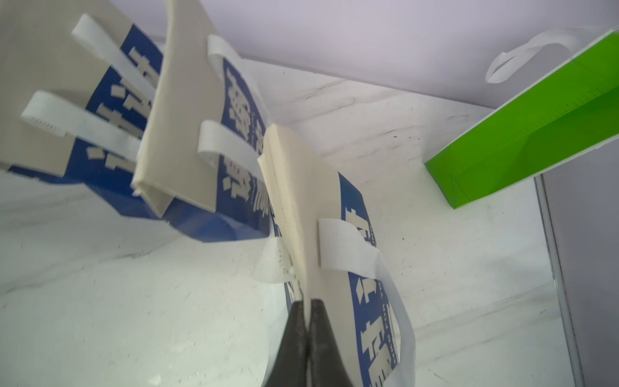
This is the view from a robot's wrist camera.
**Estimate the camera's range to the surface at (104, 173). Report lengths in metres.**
0.236

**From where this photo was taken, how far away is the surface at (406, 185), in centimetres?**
42.9

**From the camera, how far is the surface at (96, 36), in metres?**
0.226

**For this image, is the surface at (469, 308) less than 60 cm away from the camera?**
Yes

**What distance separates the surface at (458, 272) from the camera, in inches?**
15.0

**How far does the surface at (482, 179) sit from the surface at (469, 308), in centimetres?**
20.1

